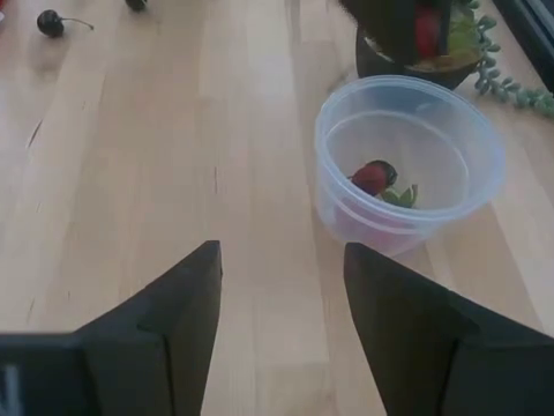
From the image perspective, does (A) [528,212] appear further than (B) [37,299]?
Yes

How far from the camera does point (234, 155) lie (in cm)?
31.4

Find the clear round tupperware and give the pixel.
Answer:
(411, 173)

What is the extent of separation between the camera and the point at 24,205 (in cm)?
27.9

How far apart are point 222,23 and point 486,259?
338 mm

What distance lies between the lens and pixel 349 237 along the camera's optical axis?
0.863 ft

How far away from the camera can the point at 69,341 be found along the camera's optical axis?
0.114 feet

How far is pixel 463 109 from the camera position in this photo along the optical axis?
0.782 feet

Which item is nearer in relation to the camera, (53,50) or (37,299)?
(37,299)

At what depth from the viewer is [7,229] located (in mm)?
267

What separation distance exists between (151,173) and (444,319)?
10.69 inches

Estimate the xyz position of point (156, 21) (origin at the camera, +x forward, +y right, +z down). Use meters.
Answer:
(0.404, -0.132, -0.204)

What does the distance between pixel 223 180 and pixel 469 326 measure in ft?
0.823

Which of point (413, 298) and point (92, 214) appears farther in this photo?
point (92, 214)

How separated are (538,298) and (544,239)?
0.158ft

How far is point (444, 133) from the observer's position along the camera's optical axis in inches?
9.79

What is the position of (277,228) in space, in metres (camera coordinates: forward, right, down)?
(0.282, 0.000, 0.015)

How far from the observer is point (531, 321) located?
257mm
